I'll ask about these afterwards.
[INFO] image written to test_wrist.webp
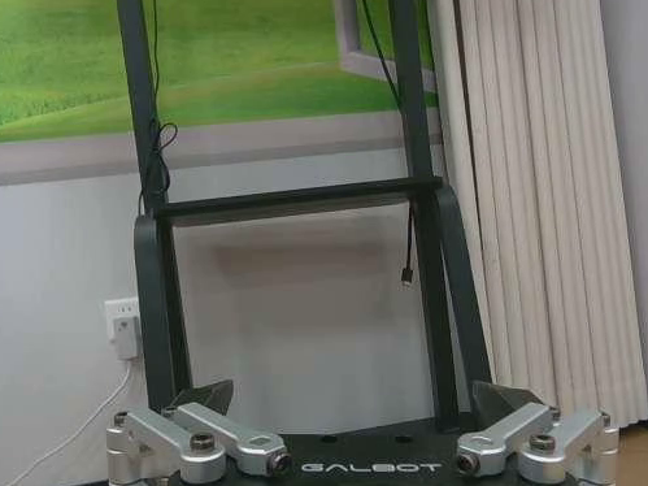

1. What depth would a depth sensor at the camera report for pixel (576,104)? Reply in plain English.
About 106.7 cm from the camera.
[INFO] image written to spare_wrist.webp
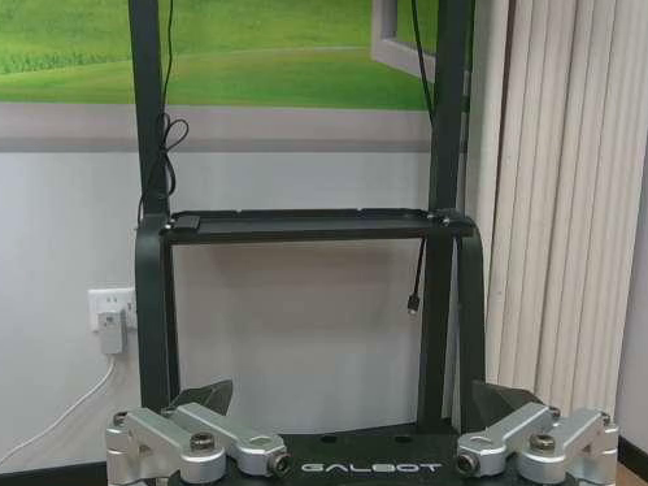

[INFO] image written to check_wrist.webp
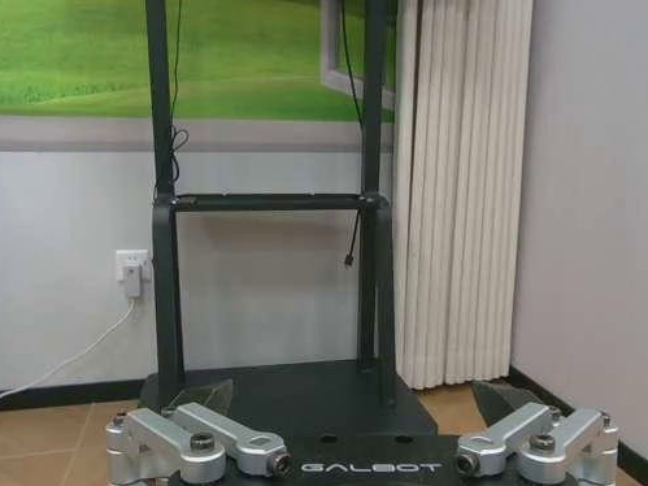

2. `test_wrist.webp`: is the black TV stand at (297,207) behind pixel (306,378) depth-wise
Nope.
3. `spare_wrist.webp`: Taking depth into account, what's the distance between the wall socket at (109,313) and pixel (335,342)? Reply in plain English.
My estimate is 46.6 cm.
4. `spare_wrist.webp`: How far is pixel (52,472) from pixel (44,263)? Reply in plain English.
The distance is about 43.9 cm.
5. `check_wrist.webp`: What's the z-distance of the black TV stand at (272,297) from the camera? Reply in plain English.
Looks like 148.1 cm.
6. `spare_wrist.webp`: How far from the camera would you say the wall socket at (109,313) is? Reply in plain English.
Depth: 95.9 cm.
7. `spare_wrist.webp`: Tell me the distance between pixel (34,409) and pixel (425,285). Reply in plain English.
Around 81.4 cm.
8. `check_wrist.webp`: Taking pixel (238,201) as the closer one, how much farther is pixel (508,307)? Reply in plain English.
It's 37.3 cm deeper.
